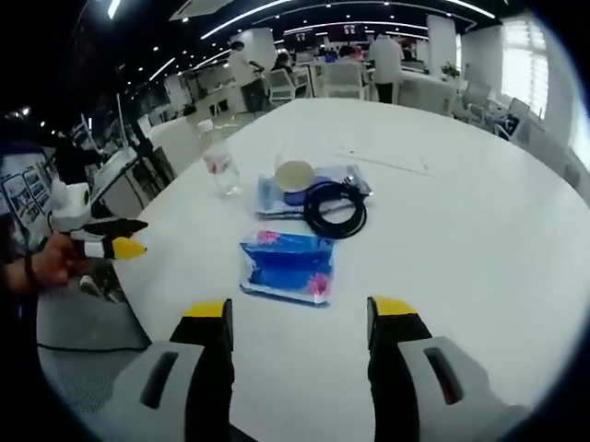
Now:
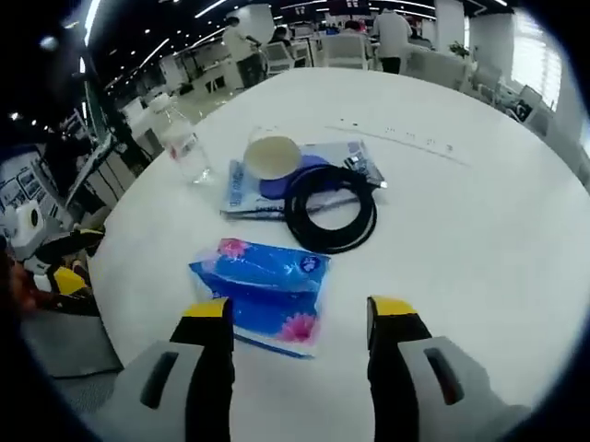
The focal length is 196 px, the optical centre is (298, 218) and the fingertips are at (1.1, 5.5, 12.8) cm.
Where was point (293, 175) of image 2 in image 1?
[308, 189]
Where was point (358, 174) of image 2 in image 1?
[354, 188]
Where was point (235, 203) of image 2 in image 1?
[267, 207]
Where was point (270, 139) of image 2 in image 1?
[294, 163]
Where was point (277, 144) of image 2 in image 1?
[299, 166]
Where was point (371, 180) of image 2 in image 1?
[362, 191]
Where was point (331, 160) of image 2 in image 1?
[334, 178]
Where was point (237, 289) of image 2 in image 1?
[276, 258]
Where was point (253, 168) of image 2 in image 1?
[280, 183]
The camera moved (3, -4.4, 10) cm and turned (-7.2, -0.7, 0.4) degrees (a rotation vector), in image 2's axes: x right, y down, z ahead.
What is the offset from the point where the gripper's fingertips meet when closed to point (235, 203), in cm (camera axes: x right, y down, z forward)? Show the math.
In image 1: (267, 207)
Lens distortion: small
Without the rotation = (267, 207) rotated by (7.2, 0.7, -0.4) degrees = (269, 182)
Parallax in x = 269 − 235 = 34 px
Pixels from centre = 269 − 298 = -29 px
Depth = (focal length × move right − pixels from centre × move ahead) ÷ parallax = (196 × 3 − (-29) × 10) ÷ 34 = (588 − (-290)) ÷ 34 = 878 ÷ 34 = 25.8 cm
Right of the camera ≈ -8.6 cm
Down from the camera ≈ -2.1 cm
Offset = (right, down, depth) − fingertips = (-8.6, -2.1, 25.8) − (1.1, 5.5, 12.8) = (-9.7, -7.6, 13.0) cm
Is that point where the fingertips would close? no
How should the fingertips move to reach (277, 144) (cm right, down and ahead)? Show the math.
In image 1: (299, 166)
Lens distortion: too large to triangulate
Depth by eye ≈ 22.5 cm
Right of the camera ≈ -2.6 cm
Down from the camera ≈ -9.0 cm
Offset = (right, down, depth) − fingertips = (-2.6, -9.0, 22.5) − (1.1, 5.5, 12.8) = (-3.7, -14.5, 9.7) cm
Is that point where the fingertips would close? no
